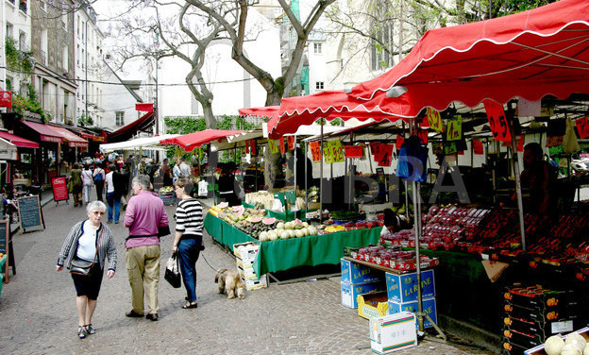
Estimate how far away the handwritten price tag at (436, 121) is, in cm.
670.7
